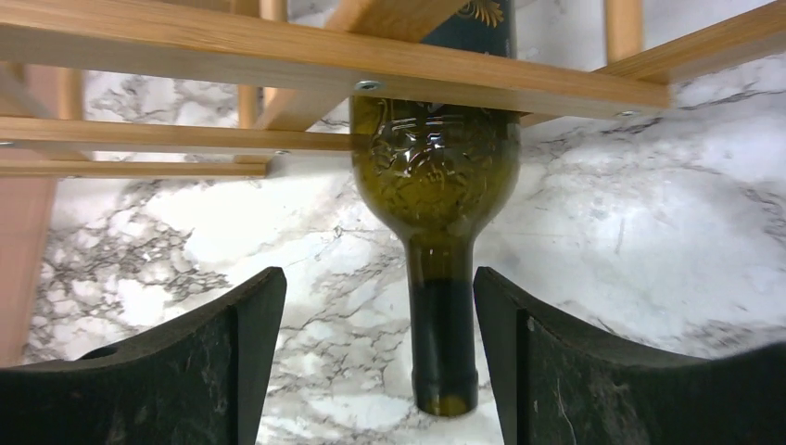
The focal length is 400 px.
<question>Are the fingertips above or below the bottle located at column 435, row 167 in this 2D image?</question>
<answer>Below.</answer>
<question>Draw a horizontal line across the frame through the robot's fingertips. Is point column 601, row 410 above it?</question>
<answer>No.</answer>
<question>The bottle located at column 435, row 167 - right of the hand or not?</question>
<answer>Yes.</answer>
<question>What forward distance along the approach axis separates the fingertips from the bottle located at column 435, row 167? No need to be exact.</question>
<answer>3 centimeters.</answer>
